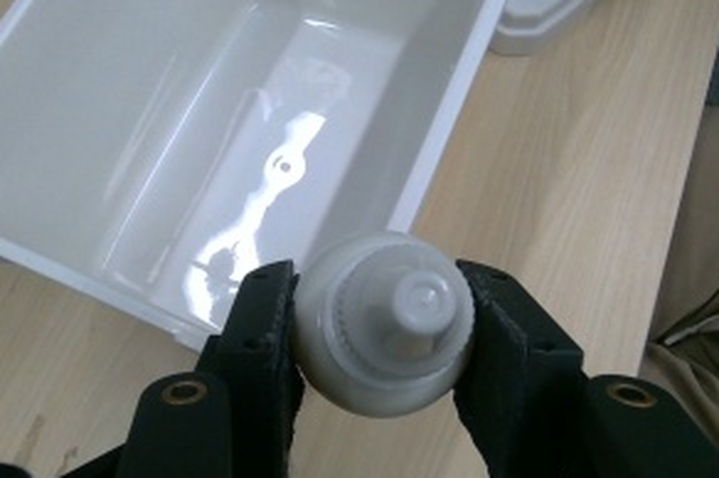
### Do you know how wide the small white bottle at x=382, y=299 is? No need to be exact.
0.03 m

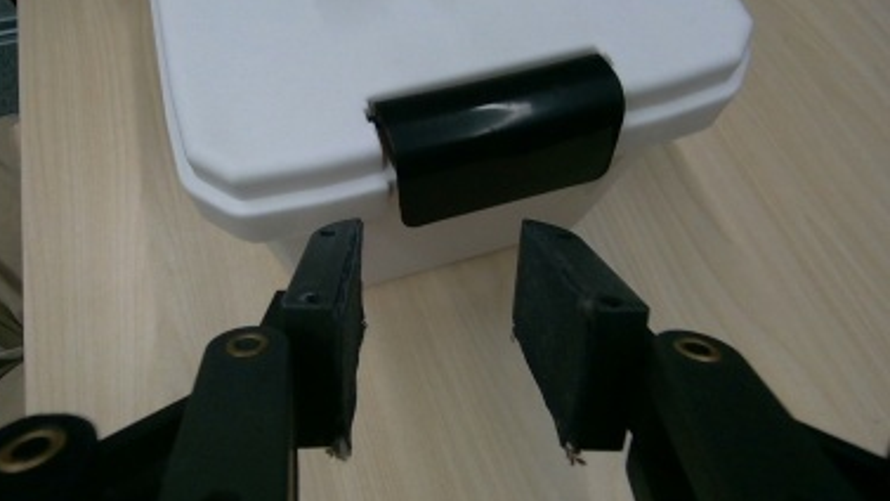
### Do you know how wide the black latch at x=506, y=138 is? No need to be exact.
0.04 m

